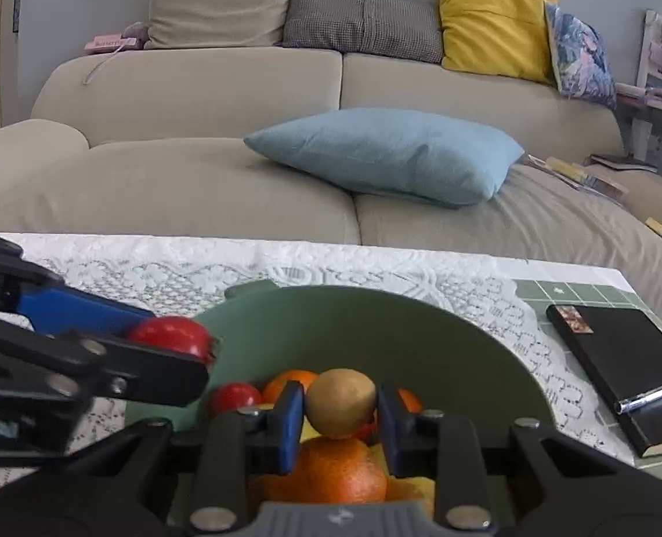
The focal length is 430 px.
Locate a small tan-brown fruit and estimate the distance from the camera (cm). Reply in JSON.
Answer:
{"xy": [340, 403], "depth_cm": 13.6}

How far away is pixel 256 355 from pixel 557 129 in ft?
4.324

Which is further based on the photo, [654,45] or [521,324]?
[654,45]

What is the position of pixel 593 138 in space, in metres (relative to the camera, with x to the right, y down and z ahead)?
(0.872, -0.450, 1.220)

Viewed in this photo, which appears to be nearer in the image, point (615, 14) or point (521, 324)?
point (521, 324)

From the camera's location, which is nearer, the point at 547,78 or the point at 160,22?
the point at 160,22

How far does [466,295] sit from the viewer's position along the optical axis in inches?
17.61

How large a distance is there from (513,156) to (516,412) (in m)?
0.725

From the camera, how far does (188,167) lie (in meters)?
0.758

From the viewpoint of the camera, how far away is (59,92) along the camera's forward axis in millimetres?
1091

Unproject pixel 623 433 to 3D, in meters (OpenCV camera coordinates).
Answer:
(0.227, 0.126, 0.264)

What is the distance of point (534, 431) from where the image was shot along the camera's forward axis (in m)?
0.085

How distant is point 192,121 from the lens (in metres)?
1.142

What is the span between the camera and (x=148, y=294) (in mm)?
398

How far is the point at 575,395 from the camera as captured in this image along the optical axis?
12.05 inches

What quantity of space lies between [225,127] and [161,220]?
66.3cm

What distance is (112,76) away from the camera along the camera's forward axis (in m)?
1.103

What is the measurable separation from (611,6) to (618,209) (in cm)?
103.3
